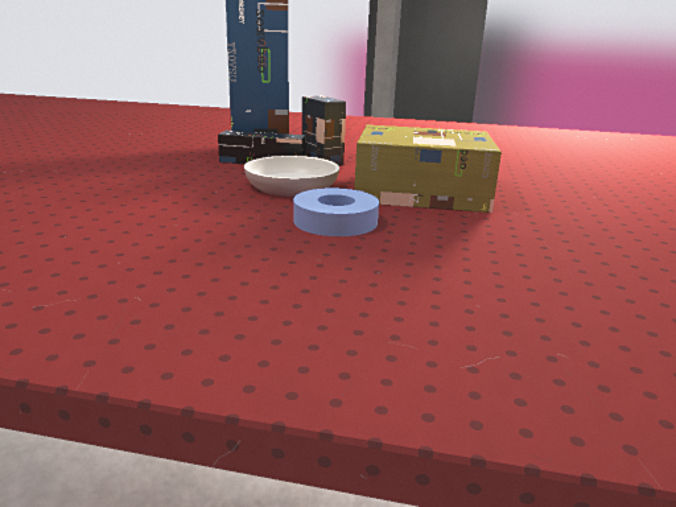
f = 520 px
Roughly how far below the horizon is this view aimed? roughly 23°
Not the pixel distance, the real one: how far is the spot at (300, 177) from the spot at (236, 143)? roughly 15.9 cm
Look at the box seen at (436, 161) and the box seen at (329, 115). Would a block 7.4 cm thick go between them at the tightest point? nope
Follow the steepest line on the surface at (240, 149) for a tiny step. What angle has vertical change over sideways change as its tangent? roughly 90°
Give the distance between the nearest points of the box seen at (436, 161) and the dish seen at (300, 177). roughly 2.0 cm
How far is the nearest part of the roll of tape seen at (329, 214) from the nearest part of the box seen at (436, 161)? roughly 2.1 cm
